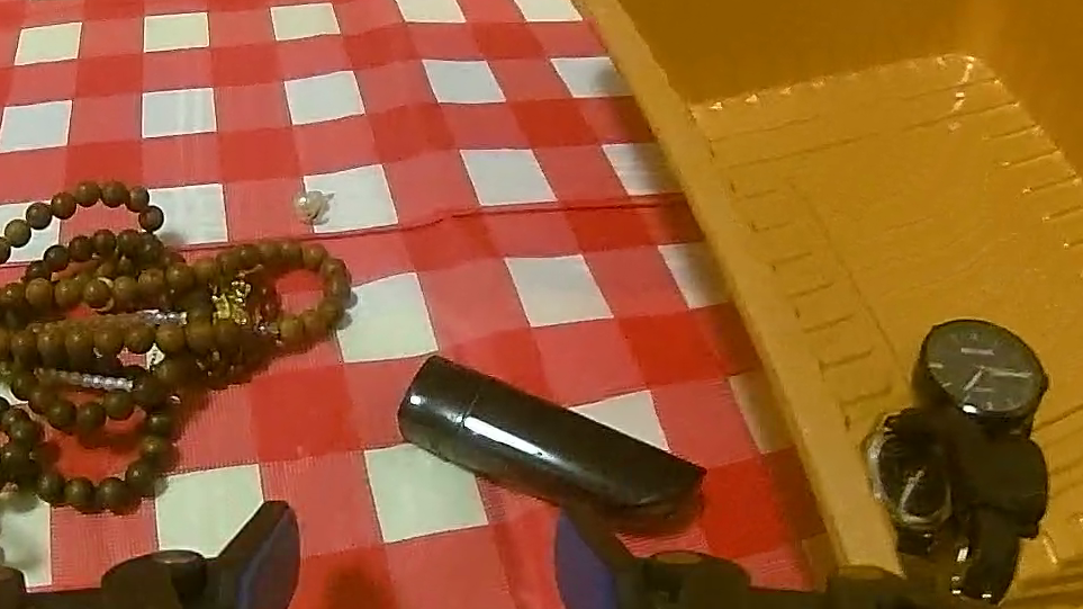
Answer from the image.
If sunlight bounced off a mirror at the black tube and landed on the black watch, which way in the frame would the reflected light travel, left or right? right
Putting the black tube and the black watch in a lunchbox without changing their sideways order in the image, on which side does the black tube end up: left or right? left
